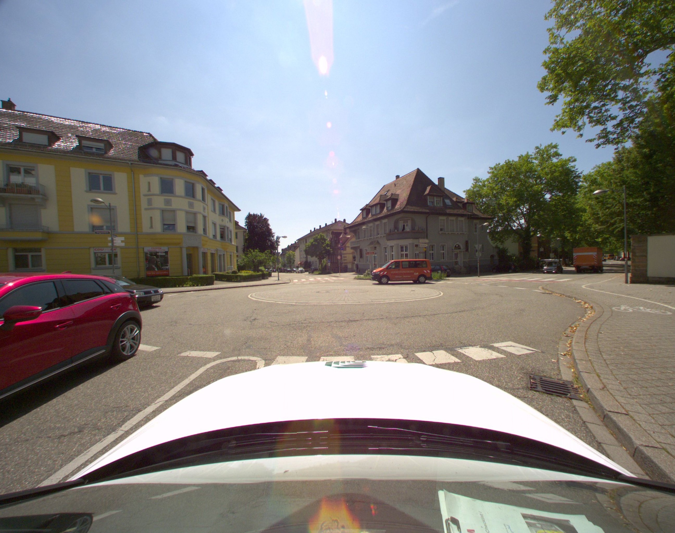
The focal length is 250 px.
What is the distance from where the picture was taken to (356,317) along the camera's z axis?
270 inches

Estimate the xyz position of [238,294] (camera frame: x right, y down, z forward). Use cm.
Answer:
(-576, 160, 1395)

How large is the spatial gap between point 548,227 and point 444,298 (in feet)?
123

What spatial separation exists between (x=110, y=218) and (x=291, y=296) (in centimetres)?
2189

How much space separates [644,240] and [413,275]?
1309cm

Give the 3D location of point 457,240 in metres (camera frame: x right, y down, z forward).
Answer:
(16.35, -3.50, 35.94)

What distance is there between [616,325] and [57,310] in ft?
31.7

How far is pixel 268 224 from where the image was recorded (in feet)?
184

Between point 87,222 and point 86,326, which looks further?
point 87,222

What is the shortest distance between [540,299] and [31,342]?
13.1m

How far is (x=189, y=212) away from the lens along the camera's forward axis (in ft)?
82.8

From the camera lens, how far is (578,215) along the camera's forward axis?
3595 centimetres

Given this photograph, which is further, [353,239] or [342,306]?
[353,239]

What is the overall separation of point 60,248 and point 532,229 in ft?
195

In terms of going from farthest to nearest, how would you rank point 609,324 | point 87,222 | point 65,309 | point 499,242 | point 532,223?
point 499,242, point 532,223, point 87,222, point 609,324, point 65,309

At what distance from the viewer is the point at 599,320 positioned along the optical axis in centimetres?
596

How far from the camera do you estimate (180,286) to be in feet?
66.1

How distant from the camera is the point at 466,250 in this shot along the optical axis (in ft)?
120

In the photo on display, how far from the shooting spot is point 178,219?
24200mm

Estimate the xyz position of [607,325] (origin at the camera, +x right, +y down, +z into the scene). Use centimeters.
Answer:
(576, 130, 549)

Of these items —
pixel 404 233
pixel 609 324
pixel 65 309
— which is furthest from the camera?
pixel 404 233

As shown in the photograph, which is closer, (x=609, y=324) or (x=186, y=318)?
(x=609, y=324)

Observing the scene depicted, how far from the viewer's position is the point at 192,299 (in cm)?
1216
